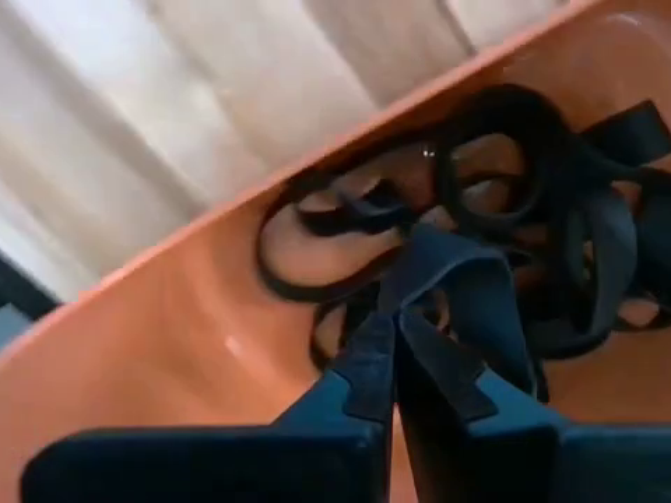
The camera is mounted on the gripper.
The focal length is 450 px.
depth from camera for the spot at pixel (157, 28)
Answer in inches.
~6.9 inches
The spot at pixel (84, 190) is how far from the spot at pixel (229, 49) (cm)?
~9.2 centimeters
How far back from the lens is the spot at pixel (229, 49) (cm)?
~17.8 centimeters
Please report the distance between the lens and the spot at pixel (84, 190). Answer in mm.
~206 millimeters
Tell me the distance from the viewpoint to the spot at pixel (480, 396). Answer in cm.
~6.4 centimeters
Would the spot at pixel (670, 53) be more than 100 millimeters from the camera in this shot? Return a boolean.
true
